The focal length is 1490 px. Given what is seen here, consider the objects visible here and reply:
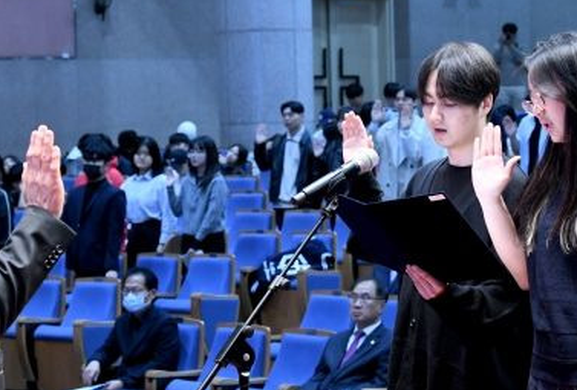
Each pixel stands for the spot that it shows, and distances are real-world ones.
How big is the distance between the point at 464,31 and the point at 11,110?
7.80m

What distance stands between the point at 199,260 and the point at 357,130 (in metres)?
6.33

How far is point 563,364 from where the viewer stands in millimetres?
3354

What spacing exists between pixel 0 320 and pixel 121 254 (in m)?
8.57

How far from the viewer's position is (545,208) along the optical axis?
346cm

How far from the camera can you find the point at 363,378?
7393 mm

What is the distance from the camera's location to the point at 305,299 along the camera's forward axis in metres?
10.00

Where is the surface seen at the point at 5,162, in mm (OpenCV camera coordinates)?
(-2582, -293, 13551)

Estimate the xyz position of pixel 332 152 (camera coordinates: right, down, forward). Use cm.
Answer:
(37, -36, 1253)

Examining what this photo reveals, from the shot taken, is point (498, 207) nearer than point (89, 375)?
Yes

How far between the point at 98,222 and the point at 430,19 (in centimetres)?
1231

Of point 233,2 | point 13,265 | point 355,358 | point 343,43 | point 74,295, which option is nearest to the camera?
point 13,265

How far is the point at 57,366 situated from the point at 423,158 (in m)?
3.54

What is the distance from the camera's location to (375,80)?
2208 cm

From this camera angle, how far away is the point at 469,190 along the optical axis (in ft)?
12.9

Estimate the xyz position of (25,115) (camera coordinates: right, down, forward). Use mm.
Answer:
(-3153, -953, 17797)

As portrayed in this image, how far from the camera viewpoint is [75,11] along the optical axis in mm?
18355

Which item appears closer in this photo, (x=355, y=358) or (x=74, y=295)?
(x=355, y=358)

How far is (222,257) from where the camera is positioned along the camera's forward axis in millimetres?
10390

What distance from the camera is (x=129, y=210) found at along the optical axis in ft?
39.6

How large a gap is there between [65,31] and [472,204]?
14.9 meters

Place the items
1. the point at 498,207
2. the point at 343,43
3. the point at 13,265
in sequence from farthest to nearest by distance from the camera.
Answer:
the point at 343,43 → the point at 498,207 → the point at 13,265

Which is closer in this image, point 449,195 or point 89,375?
point 449,195
